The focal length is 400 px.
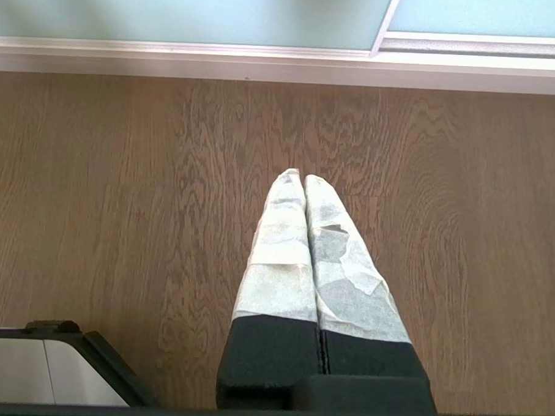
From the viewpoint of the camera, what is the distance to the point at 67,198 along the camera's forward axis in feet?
2.319

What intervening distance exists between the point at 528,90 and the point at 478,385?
1.822 ft

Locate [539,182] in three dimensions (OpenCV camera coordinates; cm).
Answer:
(48.7, -4.7, 74.5)

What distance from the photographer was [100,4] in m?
0.603

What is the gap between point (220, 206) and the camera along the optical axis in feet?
2.343

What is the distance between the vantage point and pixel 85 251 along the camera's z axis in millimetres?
687

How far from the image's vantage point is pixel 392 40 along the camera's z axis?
2.189 ft

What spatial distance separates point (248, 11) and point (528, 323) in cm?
70.2

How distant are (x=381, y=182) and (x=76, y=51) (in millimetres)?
612

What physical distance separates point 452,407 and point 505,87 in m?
0.589

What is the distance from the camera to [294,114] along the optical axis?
2.487ft

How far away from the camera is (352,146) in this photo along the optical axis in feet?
2.450

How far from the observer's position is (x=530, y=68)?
0.711 metres

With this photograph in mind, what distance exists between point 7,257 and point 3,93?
0.324m

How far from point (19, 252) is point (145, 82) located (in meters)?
0.391

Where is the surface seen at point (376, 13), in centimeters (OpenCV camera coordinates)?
(15.1, -29.6, 60.4)

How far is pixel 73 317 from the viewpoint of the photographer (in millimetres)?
661

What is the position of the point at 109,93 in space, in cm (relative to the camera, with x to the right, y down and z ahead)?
(-32.7, -22.2, 75.6)
